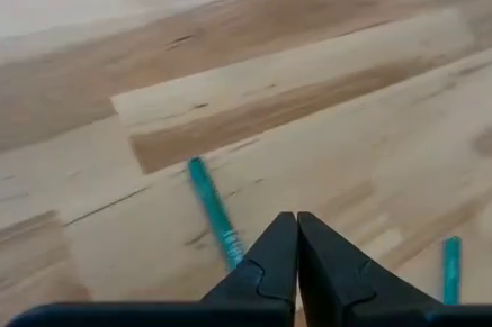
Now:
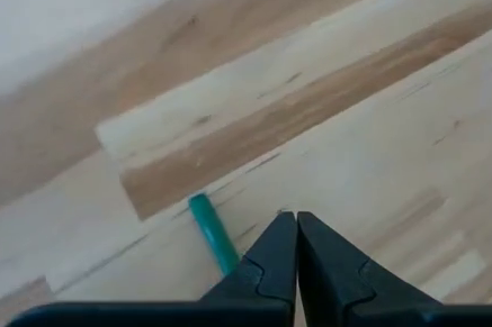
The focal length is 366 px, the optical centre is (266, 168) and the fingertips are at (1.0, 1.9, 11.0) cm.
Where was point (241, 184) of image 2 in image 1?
[229, 157]
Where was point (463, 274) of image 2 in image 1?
[386, 245]
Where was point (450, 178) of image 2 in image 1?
[380, 175]
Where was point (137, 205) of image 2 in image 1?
[142, 162]
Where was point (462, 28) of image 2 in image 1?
[388, 74]
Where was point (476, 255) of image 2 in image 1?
[396, 232]
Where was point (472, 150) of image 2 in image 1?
[395, 158]
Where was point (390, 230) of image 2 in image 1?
[337, 207]
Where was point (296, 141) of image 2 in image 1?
[271, 132]
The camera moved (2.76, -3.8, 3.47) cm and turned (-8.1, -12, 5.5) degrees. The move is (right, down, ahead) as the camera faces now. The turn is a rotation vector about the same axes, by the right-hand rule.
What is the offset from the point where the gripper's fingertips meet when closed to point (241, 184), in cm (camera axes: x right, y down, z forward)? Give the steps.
Same point in image 1: (229, 157)
Lens distortion: small
Without the rotation = (229, 157) rotated by (8.1, 12, -5.5) degrees = (303, 104)
Disparity in y = 104 - 184 = -80 px
Pixels from centre = 104 - 168 = -64 px
Depth = (focal length · move down - pixels from centre · move ahead) / disparity = (366 · (-3.8) - (-64) · 3.47) / (-80) = (-1390.8 - (-222.08)) / (-80) = -1168.72 / (-80) = 14.6 cm
Right of the camera = (x - centre x) · depth / focal length = (241 - 266) · 14.6 / 366 = -1.0 cm
Down from the camera = (y - centre y) · depth / focal length = (184 - 168) · 14.6 / 366 = 0.6 cm
From the fingertips = (right, down, depth) - fingertips = (-1.0, 0.6, 14.6) - (1.0, 1.9, 11.0) = (-2.0, -1.3, 3.6) cm
Between the fingers? no
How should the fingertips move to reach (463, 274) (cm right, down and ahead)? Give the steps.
Same point in image 1: (386, 245)
Lens distortion: small
Without the rotation = (386, 245) rotated by (8.1, 12, -5.5) degrees = (481, 180)
Disparity in y = 180 - 274 = -94 px
Pixels from centre = 180 - 168 = 12 px
Depth = (focal length · move down - pixels from centre · move ahead) / disparity = (366 · (-3.8) - 12 · 3.47) / (-94) = (-1390.8 - 41.64) / (-94) = -1432.44 / (-94) = 15.2 cm
Right of the camera ≈ 8.3 cm
Down from the camera ≈ 4.5 cm
From the fingertips = (right, down, depth) - fingertips = (8.3, 4.5, 15.2) - (1.0, 1.9, 11.0) = (7.3, 2.6, 4.2) cm
Between the fingers? no
